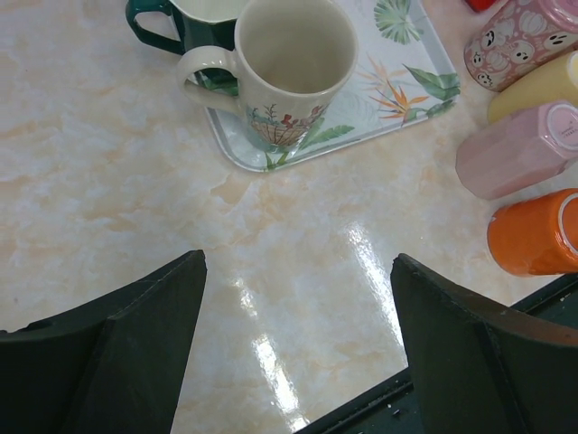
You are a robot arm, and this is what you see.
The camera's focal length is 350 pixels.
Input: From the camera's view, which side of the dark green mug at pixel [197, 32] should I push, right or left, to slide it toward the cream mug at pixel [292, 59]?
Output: Left
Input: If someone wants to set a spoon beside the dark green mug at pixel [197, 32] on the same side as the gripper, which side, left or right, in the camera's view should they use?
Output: Right
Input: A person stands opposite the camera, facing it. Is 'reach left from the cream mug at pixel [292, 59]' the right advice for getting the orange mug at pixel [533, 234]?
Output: Yes
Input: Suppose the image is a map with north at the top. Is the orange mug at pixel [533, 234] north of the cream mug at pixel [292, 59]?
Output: No
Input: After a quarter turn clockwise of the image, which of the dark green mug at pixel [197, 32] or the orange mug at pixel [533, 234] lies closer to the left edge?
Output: The orange mug
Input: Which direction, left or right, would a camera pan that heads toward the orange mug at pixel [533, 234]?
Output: Right
